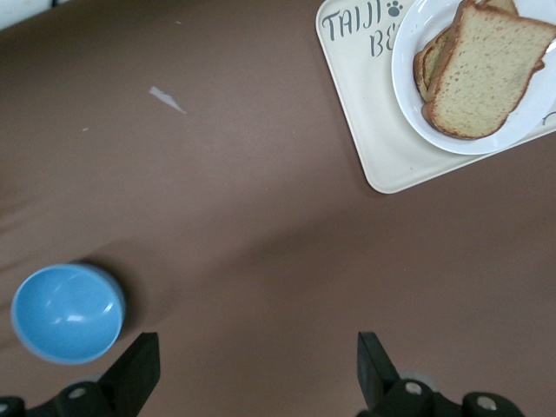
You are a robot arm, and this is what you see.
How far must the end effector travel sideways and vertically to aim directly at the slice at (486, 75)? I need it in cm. right 25.5 and up 20.4
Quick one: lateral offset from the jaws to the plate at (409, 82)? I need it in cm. right 18.3
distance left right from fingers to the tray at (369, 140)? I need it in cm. right 13.2
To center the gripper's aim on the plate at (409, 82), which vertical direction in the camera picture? up
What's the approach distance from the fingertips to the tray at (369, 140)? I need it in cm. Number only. 31.0
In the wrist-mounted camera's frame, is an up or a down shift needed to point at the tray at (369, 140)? up
